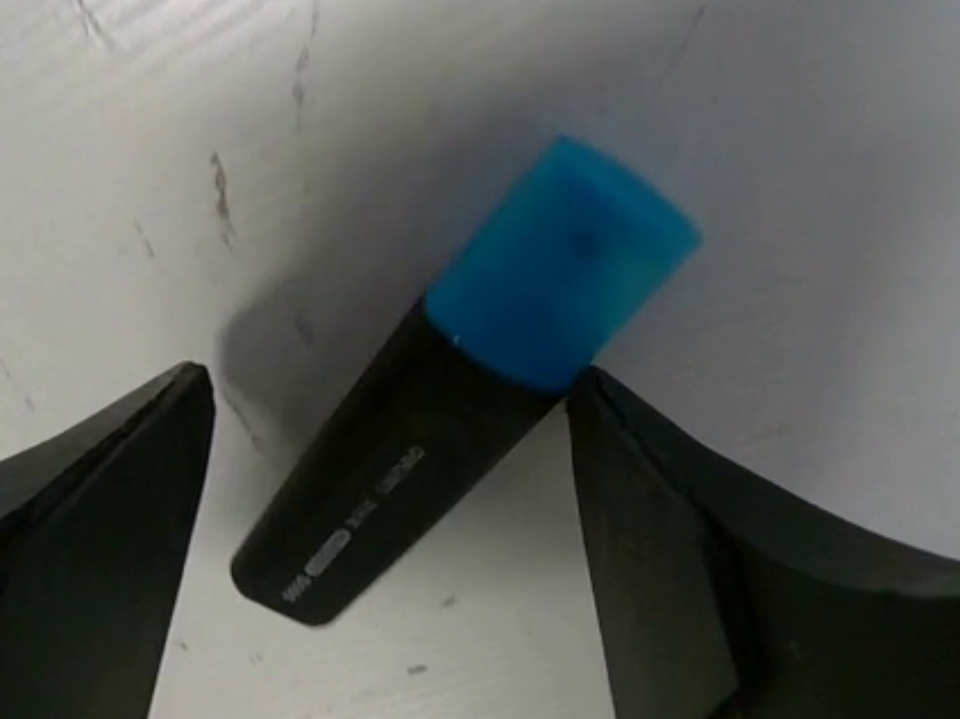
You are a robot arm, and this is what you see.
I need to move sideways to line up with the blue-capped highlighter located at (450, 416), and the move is 10 mm right.
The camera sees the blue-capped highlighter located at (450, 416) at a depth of 137 mm.
